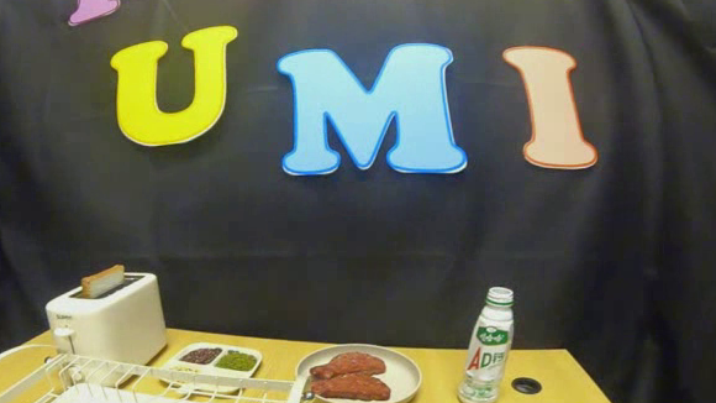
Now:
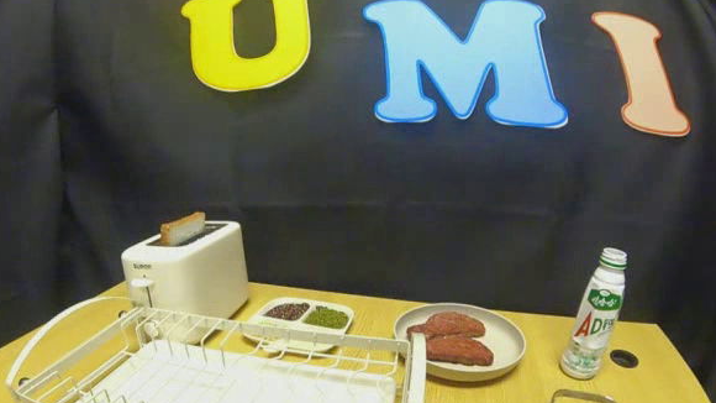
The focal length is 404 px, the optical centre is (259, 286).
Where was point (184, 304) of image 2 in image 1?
[103, 351]
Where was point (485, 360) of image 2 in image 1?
[382, 395]
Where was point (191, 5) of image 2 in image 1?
[120, 56]
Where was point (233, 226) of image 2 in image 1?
[150, 278]
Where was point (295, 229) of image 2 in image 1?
[210, 278]
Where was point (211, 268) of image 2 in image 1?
[128, 318]
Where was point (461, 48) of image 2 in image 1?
[366, 98]
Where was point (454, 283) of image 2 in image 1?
[358, 324]
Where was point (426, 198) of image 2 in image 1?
[329, 245]
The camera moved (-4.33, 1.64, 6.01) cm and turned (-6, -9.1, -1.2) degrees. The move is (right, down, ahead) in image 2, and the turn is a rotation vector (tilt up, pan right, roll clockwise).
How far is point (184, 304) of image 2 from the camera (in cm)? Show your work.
Same point in image 1: (103, 351)
Lens distortion: too large to triangulate
Estimated depth ~ 58.0 cm
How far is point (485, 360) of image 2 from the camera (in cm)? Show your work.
Same point in image 1: (382, 395)
Lens distortion: too large to triangulate
Estimated depth ~ 48.3 cm
